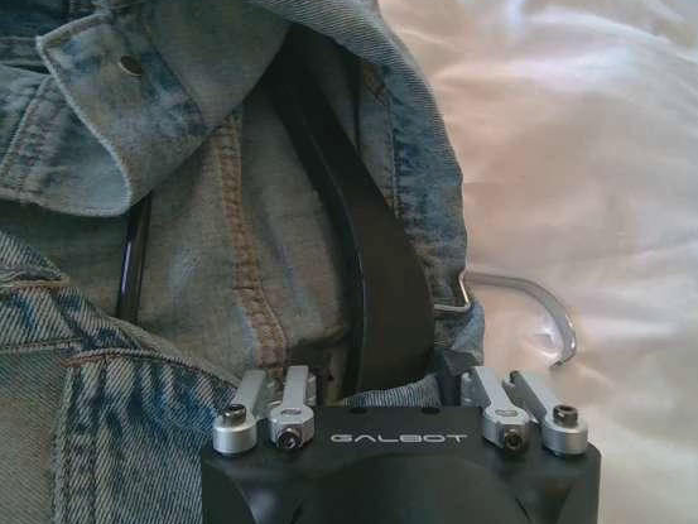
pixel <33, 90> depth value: 0.195 m
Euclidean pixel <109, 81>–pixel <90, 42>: 0.017 m
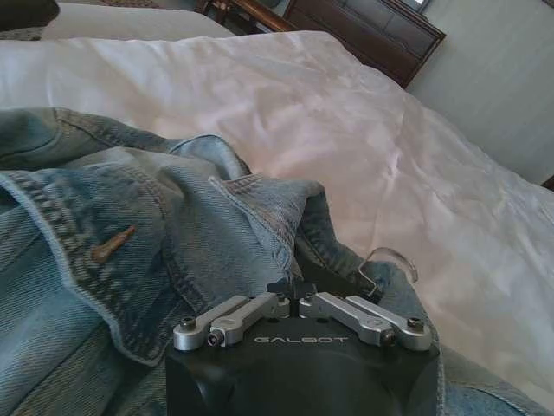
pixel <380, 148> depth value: 0.658 m
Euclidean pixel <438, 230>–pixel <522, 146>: 3.039 m
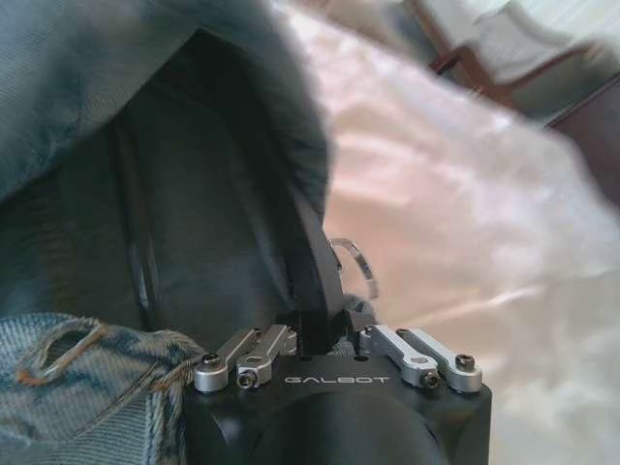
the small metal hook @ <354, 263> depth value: 0.371 m
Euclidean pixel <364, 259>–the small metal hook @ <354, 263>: 0.017 m
